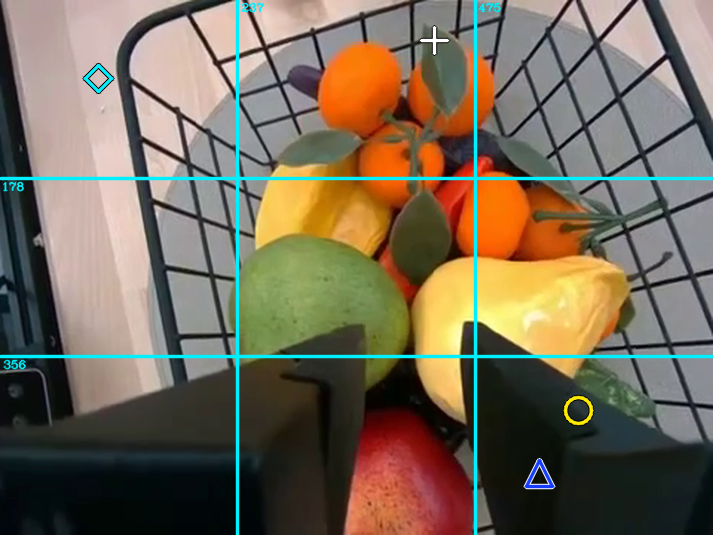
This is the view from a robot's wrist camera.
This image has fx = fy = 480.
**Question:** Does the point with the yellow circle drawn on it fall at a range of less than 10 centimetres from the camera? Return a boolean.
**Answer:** True

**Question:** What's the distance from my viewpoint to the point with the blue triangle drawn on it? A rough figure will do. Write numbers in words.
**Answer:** Seven centimetres.

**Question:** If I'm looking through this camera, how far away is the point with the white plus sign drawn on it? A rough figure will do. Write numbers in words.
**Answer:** Twenty-two centimetres.

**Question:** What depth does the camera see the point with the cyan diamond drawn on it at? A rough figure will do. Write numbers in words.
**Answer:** Thirty-six centimetres.

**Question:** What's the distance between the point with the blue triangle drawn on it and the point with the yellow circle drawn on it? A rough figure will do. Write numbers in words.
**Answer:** One centimetre.

